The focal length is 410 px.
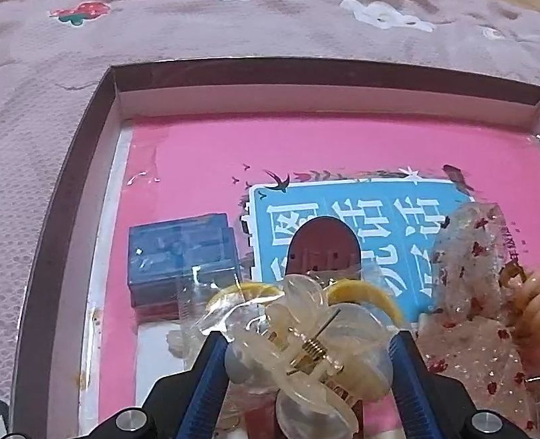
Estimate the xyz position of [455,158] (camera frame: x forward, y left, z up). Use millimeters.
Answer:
(236, -114, 39)

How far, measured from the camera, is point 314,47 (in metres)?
0.297

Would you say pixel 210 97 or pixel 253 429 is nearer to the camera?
pixel 253 429

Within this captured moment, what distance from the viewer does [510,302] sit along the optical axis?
14.1 cm

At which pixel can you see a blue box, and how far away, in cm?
(181, 253), 15.0 cm

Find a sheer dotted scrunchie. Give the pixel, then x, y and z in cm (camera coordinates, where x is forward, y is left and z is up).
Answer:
(468, 260), at (14.0, -7.4, -1.5)

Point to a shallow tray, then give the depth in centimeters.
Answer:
(67, 193), 16.4 centimeters

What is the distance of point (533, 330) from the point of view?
0.133 metres

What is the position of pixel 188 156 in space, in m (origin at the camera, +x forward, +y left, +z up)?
(0.222, 0.045, 0.035)

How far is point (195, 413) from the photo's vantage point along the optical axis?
82 mm

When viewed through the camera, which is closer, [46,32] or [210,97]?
[210,97]

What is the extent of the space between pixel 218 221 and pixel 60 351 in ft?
0.264

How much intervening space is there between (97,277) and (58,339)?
0.040 meters

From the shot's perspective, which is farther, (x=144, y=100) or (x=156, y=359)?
(x=144, y=100)

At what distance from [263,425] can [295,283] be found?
56mm

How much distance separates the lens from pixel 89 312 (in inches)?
6.34

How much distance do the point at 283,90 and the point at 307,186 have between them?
6.8 cm

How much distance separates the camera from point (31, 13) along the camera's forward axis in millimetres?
321

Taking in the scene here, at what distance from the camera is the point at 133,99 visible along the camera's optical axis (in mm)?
228

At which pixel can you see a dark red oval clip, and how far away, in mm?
[325, 250], 169 mm

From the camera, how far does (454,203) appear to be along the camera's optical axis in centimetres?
20.7
